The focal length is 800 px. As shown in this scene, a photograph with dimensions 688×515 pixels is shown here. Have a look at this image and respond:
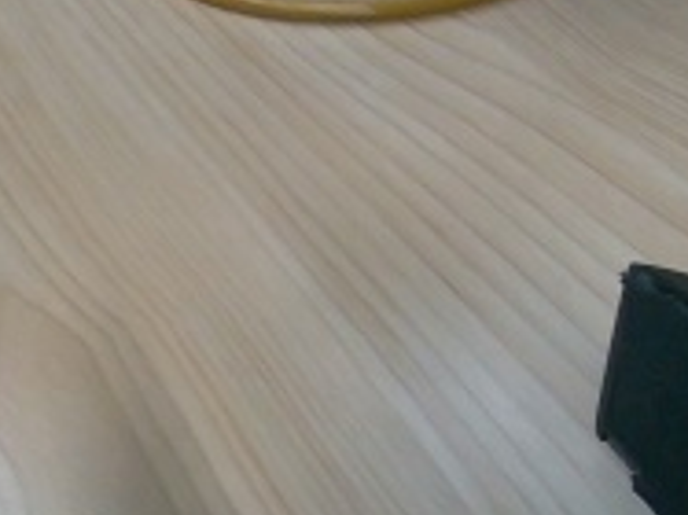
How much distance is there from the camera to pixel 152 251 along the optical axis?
16.1 centimetres

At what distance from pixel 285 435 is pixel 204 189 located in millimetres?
61

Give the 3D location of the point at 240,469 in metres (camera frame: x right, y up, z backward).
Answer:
(-0.018, -0.036, -0.133)

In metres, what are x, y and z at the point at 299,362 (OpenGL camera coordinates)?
(-0.008, -0.019, -0.146)

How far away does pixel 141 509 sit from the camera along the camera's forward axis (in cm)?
12.8

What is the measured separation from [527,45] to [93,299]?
11.9 centimetres

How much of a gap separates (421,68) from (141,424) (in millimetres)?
109

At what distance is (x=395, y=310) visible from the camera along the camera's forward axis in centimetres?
15.3

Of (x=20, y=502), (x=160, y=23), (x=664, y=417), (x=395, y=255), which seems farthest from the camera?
(x=160, y=23)

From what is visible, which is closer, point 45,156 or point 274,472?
point 274,472

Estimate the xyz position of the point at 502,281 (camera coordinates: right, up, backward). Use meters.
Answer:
(0.029, -0.005, -0.158)

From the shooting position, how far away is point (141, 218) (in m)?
0.17

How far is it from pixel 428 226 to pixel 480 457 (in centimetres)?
5.0

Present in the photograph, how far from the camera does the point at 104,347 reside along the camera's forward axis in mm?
147

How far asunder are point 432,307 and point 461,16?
0.09 metres

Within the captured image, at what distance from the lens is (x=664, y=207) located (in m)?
0.17

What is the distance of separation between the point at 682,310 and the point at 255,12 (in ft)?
0.49

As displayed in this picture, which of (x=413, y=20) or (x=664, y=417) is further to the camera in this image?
(x=413, y=20)

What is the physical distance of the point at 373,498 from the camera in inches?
5.14

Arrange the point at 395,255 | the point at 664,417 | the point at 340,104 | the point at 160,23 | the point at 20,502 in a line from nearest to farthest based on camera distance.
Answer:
1. the point at 664,417
2. the point at 20,502
3. the point at 395,255
4. the point at 340,104
5. the point at 160,23

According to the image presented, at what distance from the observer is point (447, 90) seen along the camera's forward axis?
7.53 inches

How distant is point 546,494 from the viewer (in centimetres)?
13.2

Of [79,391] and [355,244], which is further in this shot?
[355,244]
